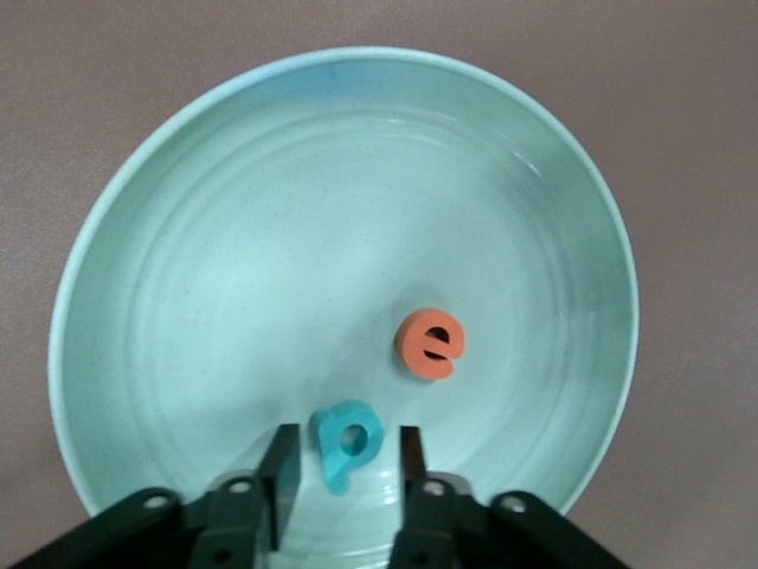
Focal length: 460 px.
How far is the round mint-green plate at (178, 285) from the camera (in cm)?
15.1
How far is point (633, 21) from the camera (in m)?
0.182
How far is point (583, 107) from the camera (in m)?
0.183
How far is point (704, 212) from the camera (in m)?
0.208
